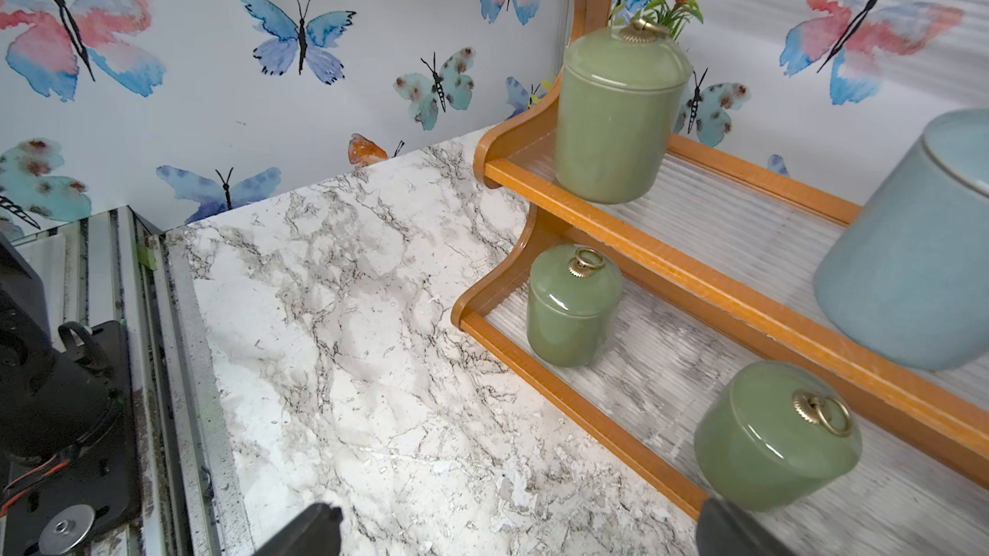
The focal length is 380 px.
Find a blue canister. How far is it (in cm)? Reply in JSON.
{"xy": [934, 279], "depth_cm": 16.2}
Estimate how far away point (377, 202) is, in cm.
50.8
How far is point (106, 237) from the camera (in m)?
0.44
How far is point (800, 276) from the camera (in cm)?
22.9
